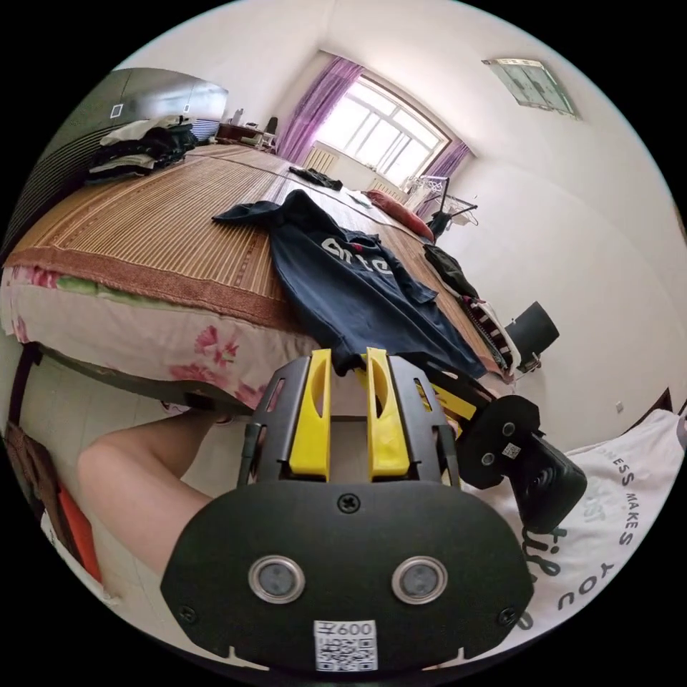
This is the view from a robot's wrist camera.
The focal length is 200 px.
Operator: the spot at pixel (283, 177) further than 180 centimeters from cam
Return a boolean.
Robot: false
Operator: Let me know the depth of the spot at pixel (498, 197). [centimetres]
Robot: 278.8 centimeters
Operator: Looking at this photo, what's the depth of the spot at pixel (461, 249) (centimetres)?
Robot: 369.8 centimeters
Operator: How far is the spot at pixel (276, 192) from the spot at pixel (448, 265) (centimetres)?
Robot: 105.3 centimeters
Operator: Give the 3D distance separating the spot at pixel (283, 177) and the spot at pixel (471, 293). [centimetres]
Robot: 144.6 centimeters
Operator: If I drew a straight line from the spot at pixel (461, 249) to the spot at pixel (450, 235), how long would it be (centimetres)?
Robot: 54.3 centimeters
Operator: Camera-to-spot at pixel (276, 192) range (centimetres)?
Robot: 75.6 centimeters
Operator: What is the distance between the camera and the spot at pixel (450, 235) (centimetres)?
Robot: 392.8 centimeters
